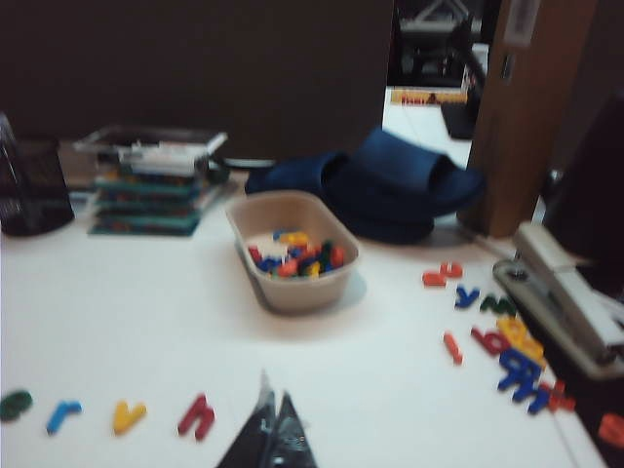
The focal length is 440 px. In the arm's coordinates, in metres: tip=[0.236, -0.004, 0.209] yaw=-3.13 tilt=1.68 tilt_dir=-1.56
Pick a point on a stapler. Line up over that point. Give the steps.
Stapler: pixel (542, 280)
Going straight down, the gripper lands: below the image
Offset right in the image ≈ 0.217 m
Offset up in the image ≈ 0.294 m
Image right, in the arm's axes = (cos(yaw), sin(yaw)) = (cos(-3.13), sin(-3.13)) = (-1.000, -0.012)
Image up, in the arm's axes = (-sin(yaw), cos(yaw)) = (0.012, -1.000)
Move = offset right × image right + offset up × image up = 0.217 × (-1.000, -0.012) + 0.294 × (0.012, -1.000) = (-0.213, -0.297) m
New position = tip + move = (0.236, -0.004) + (-0.213, -0.297) = (0.023, -0.301) m
Distance to move = √((-0.213)² + (-0.297)²) = 0.365 m
Already lined up (within 0.02 m)? 0.365 ≥ 0.02, so no
